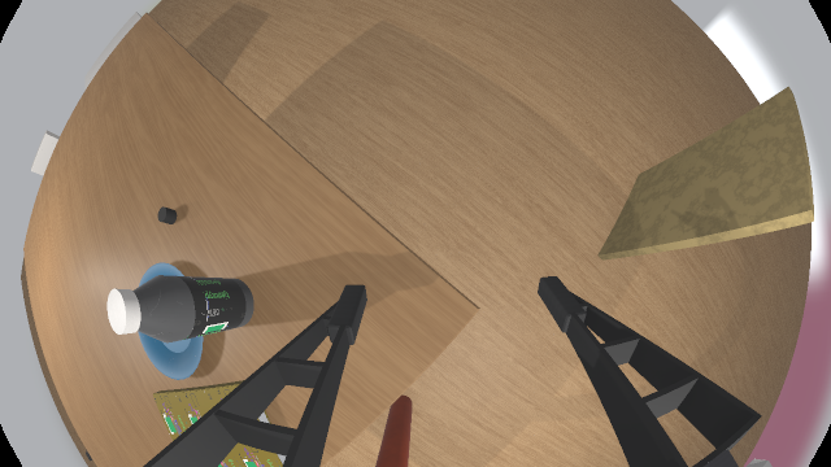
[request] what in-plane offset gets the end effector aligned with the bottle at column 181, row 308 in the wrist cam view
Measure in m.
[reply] 0.181 meters left, then 0.049 meters down
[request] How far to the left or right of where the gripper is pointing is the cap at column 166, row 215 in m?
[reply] 0.316 meters left
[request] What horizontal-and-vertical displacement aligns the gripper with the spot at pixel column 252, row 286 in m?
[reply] 0.183 meters left, then 0.086 meters down
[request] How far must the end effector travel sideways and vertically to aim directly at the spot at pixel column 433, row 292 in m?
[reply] 0.001 meters left, then 0.084 meters down
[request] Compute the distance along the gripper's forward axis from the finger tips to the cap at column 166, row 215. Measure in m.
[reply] 0.151 meters
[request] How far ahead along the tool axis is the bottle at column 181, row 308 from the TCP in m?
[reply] 0.033 meters
